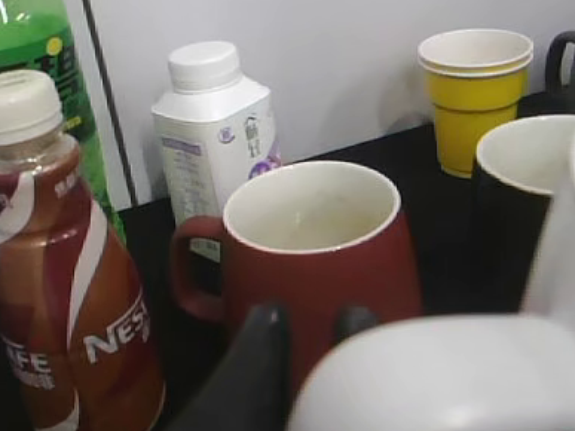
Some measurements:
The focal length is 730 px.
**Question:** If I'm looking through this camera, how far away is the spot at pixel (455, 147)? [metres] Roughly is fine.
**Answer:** The depth is 0.48 m.

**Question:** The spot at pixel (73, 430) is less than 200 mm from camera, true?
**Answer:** No

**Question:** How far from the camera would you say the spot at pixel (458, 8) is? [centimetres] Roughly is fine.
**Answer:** I'd estimate 54 cm.

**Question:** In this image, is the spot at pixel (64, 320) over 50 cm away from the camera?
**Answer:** No

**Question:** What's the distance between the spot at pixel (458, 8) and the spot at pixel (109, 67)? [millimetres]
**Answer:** Around 261 mm, point to point.

